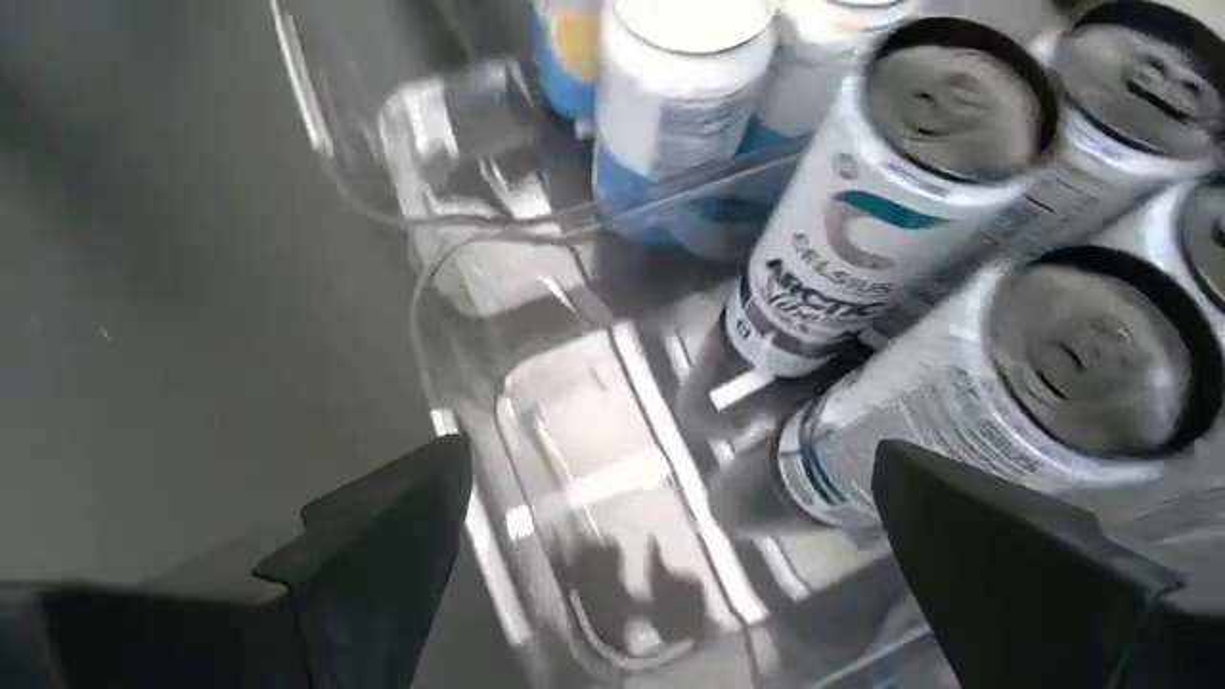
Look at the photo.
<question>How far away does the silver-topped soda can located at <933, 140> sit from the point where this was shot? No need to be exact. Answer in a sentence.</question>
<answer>I'd say 16 centimeters.</answer>
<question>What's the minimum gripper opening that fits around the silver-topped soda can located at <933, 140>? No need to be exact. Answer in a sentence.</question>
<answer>I'd estimate 5 centimeters.</answer>
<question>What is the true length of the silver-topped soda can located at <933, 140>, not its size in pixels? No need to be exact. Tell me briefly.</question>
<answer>About 16 centimeters, I think.</answer>
